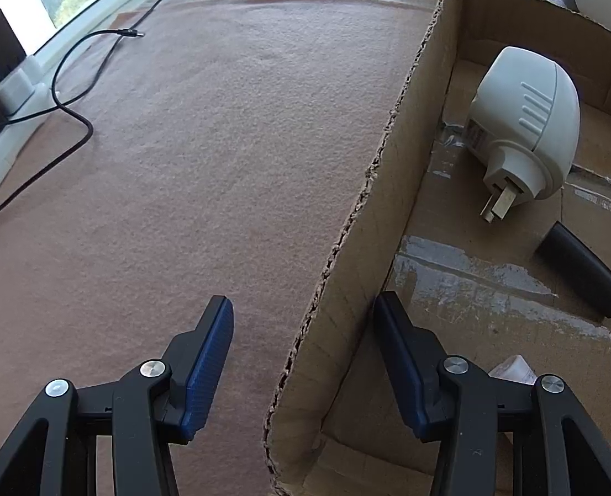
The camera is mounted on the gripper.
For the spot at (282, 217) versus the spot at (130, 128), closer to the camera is the spot at (282, 217).
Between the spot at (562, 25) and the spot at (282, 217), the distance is 215 mm.
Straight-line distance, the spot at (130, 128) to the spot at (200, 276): 131 mm.
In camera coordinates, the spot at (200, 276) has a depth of 148 mm.
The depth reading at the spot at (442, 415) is 67 mm.
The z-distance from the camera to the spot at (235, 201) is 163 mm.
